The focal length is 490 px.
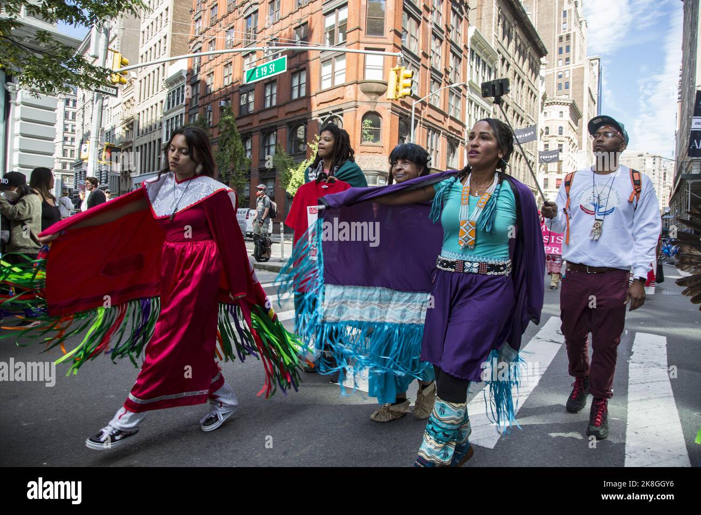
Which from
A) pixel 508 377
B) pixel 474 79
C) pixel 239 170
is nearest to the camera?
pixel 508 377

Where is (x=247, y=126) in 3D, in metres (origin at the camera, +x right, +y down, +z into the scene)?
(-7.81, -9.98, 37.34)

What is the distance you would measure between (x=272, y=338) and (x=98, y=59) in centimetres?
1415

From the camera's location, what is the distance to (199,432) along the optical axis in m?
3.25

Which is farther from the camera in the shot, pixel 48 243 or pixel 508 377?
pixel 48 243

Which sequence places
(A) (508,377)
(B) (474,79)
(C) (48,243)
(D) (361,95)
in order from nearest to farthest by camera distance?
(A) (508,377)
(C) (48,243)
(D) (361,95)
(B) (474,79)

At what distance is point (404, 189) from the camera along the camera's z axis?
2.99m

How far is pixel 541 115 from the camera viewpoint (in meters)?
72.9

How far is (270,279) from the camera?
1066 cm

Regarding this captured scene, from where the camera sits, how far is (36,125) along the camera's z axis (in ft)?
54.1

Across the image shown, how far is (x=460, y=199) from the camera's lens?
274 cm

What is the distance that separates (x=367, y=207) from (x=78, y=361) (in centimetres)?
218

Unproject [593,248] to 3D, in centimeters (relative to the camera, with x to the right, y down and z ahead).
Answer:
(176, -6, 356)

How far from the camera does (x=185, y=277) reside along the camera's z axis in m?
3.08

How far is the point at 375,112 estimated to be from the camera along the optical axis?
29109 millimetres

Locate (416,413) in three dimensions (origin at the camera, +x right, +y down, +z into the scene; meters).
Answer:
(0.49, 1.16, 3.65)

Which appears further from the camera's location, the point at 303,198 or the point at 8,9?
the point at 8,9

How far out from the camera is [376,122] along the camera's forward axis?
96.1 ft

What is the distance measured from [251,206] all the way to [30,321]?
33.9 metres

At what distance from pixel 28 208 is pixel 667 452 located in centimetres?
674

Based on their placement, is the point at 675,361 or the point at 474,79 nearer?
the point at 675,361
